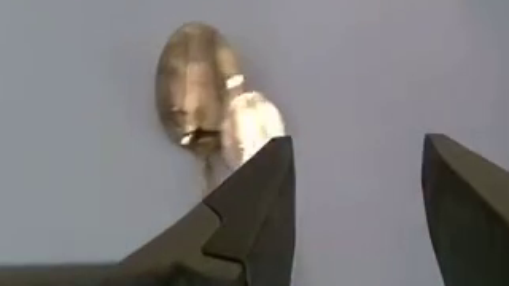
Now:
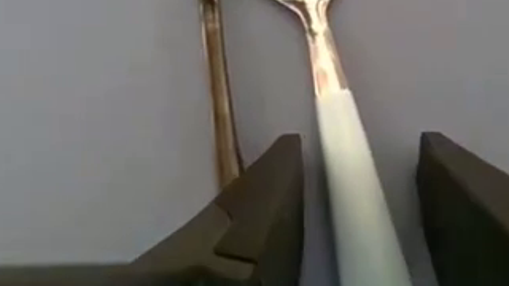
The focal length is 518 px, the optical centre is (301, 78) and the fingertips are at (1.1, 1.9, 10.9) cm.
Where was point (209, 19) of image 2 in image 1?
[203, 192]
